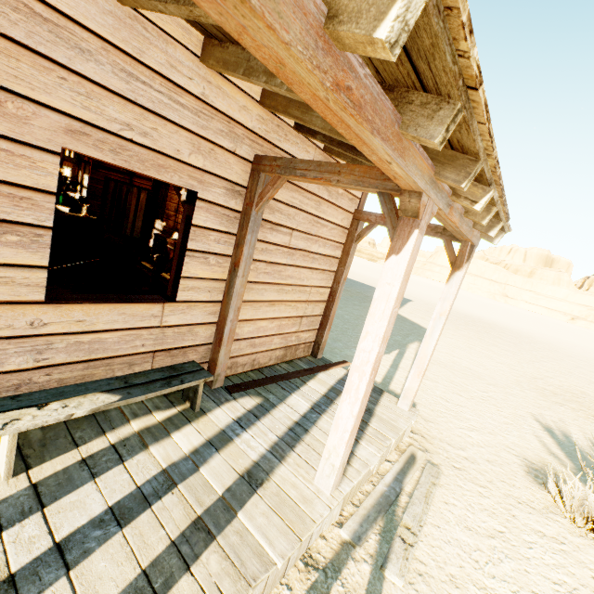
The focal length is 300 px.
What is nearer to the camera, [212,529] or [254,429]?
[212,529]

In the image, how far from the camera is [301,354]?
543 centimetres

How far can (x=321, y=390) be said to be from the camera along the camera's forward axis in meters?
4.47

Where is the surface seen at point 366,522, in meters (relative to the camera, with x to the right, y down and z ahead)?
(0.68, 2.23, 2.94)

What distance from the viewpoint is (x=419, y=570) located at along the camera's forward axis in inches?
105

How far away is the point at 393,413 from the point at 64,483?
3865mm

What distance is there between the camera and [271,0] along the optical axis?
77cm

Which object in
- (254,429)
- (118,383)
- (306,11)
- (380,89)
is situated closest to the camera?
(306,11)

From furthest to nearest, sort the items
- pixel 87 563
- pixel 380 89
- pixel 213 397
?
pixel 213 397 > pixel 87 563 > pixel 380 89

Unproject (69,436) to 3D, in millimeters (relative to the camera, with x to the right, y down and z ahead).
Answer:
(-1903, 1167, 2480)

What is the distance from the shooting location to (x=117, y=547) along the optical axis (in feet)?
5.97

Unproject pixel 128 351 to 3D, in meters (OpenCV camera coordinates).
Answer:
(-1.64, 0.53, 2.89)

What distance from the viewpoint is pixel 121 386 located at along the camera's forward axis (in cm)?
260

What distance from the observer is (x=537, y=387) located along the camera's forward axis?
9.59m

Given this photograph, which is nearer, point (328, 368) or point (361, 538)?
point (361, 538)

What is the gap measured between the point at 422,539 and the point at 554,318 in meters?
85.3

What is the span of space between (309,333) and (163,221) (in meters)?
6.32

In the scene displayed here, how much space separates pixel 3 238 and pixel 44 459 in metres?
1.63

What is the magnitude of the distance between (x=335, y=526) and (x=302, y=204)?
12.1 feet

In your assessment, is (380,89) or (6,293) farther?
(6,293)

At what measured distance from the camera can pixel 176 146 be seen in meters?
2.59

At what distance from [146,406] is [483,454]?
5.10m

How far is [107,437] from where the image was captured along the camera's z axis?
2.58m
